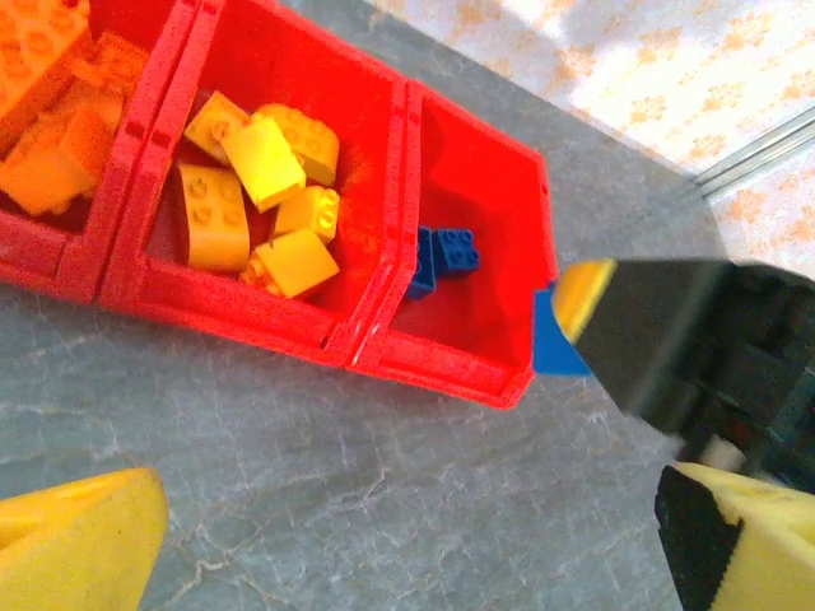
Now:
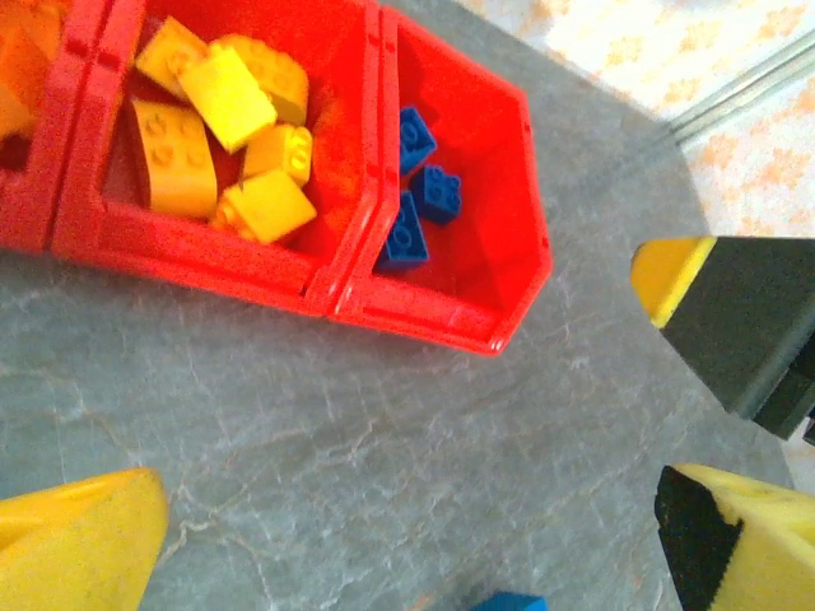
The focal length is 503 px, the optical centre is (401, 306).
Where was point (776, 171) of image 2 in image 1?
[805, 227]
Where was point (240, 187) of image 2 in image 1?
[270, 245]
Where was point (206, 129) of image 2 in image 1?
[243, 190]
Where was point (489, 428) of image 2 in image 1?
[501, 480]
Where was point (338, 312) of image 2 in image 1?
[355, 363]
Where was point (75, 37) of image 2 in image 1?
[134, 120]
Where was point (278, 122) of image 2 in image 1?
[308, 184]
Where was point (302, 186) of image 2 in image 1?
[327, 244]
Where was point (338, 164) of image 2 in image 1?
[362, 223]
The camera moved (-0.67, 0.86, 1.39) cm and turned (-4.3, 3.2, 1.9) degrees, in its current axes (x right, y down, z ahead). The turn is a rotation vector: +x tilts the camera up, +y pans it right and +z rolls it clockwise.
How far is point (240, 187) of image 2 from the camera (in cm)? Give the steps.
In image 1: (270, 245)
Lens distortion: small
Without the rotation = (270, 245) rotated by (4.3, -3.2, -1.9) degrees = (235, 210)
Disparity in y = 210 - 187 = 23 px
Pixels from centre = 210 - 306 = -96 px
Depth = (focal length · move down - pixels from centre · move ahead) / disparity = (503 · 0.86 - (-96) · 1.39) / 23 = (432.58 - (-133.44)) / 23 = 566.02 / 23 = 24.6 cm
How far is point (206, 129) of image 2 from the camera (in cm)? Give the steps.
In image 1: (243, 190)
Lens distortion: small
Without the rotation = (243, 190) rotated by (4.3, -3.2, -1.9) degrees = (203, 153)
Disparity in y = 153 - 129 = 24 px
Pixels from centre = 153 - 306 = -153 px
Depth = (focal length · move down - pixels from centre · move ahead) / disparity = (503 · 0.86 - (-153) · 1.39) / 24 = (432.58 - (-212.67)) / 24 = 645.25 / 24 = 26.9 cm
